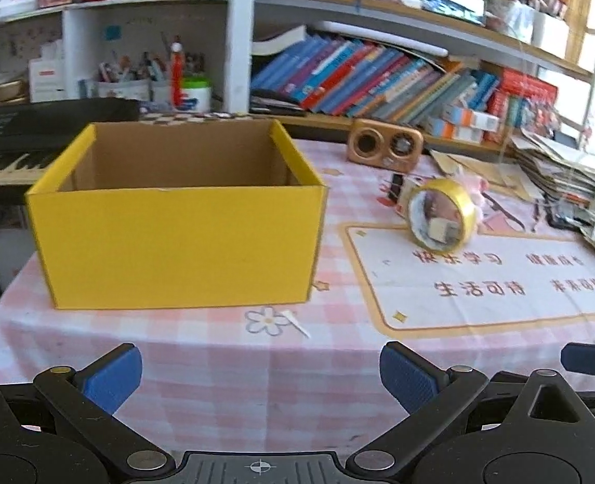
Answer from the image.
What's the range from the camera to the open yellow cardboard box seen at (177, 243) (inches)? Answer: About 11.4 inches.
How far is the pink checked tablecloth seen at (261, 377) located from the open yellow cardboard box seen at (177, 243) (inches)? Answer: About 5.3 inches.
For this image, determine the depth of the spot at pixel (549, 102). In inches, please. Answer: About 33.8 inches.
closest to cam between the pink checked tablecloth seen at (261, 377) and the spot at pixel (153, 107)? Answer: The pink checked tablecloth seen at (261, 377).
